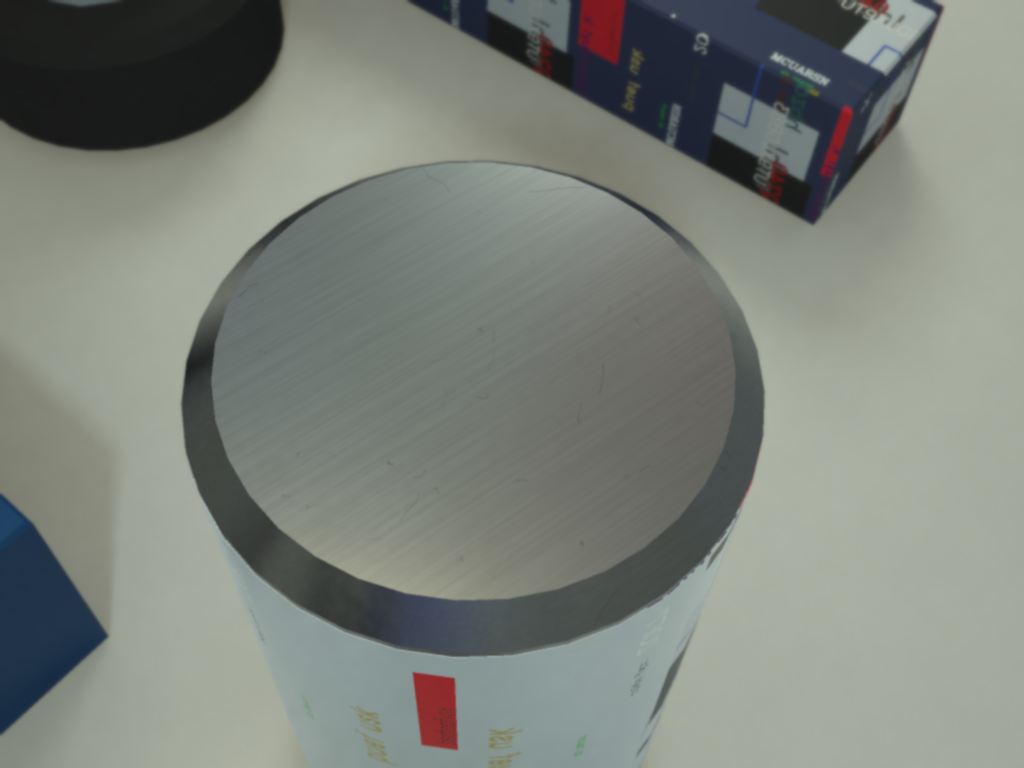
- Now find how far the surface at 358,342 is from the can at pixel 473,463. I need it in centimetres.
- 2.0 cm
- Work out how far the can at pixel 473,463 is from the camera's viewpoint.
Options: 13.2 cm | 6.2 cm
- 13.2 cm
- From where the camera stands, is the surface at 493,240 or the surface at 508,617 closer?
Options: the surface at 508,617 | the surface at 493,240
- the surface at 508,617
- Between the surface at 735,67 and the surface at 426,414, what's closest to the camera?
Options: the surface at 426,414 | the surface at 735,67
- the surface at 426,414
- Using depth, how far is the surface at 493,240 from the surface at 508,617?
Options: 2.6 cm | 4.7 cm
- 4.7 cm
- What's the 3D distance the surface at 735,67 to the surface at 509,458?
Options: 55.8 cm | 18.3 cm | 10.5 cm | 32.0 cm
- 18.3 cm
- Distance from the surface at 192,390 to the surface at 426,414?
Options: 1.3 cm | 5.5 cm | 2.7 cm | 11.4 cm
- 2.7 cm
